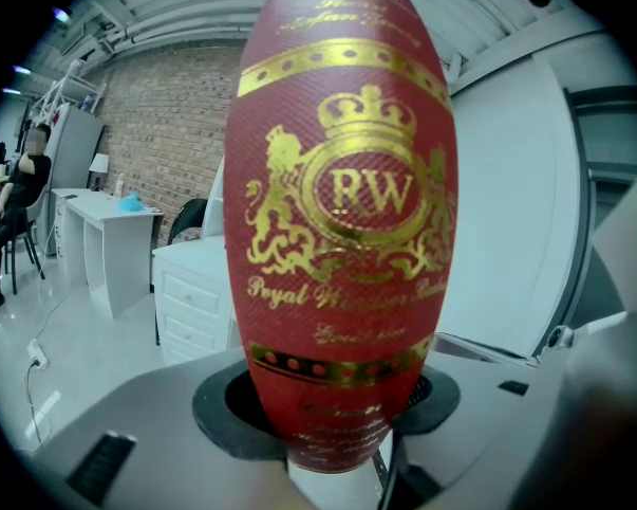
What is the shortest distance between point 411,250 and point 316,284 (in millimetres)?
27

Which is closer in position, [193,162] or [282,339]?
[282,339]

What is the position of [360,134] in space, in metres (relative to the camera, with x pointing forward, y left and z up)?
(0.029, -0.009, 0.026)

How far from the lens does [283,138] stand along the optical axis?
33 mm

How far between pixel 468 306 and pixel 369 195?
0.816m

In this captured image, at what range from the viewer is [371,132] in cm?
2.8

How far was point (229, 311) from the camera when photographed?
0.599 m

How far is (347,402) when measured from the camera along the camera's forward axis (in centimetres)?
4.9

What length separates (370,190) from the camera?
3.4 cm

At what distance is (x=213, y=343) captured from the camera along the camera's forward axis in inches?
24.62

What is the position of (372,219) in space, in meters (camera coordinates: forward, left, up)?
(0.036, -0.013, 0.008)

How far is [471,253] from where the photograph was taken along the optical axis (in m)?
0.557

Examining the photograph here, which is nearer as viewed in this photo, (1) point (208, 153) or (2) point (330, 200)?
(2) point (330, 200)

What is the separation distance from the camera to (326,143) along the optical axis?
0.031m

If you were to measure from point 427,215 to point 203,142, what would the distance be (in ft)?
5.164

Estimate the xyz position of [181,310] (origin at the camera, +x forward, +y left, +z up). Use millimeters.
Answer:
(575, 624, -245)

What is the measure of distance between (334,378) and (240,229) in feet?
0.193

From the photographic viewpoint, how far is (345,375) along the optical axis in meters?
0.046

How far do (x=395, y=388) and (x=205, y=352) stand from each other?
93.9 centimetres

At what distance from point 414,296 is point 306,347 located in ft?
0.123
